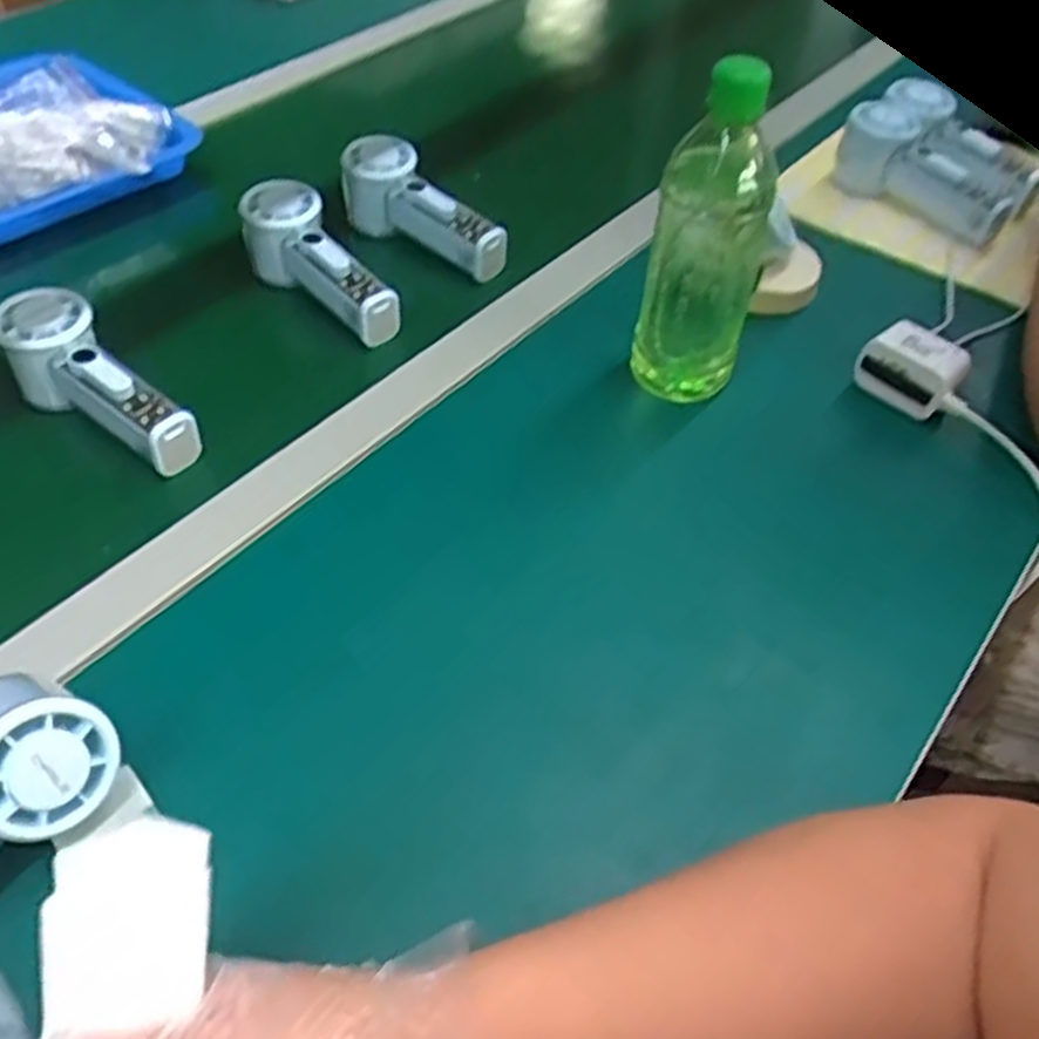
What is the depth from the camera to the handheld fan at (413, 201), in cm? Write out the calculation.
Edge pixels: (341, 168), (507, 239)
True span parallel to the image plane ≈ 14.3 cm
Span in the image = √((507 - 341)² + (239 - 168)²) = 181 px
Focal length ≈ 930 px
Depth = focal length · true span / span in the image = 930 · 14.3 / 181 = 73.5 cm
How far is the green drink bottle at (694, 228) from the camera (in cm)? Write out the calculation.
Edge pixels: (742, 55), (680, 403)
True span parallel to the image plane ≈ 21.4 cm
Span in the image = √((742 - 680)² + (403 - 55)²) = 353 px
Depth = focal length · true span / span in the image = 930 · 21.4 / 353 = 56.4 cm
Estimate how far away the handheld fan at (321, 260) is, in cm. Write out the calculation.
Edge pixels: (251, 187), (376, 347)
True span parallel to the image plane ≈ 14.8 cm
Span in the image = √((376 - 251)² + (347 - 187)²) = 203 px
Depth = focal length · true span / span in the image = 930 · 14.8 / 203 = 67.8 cm
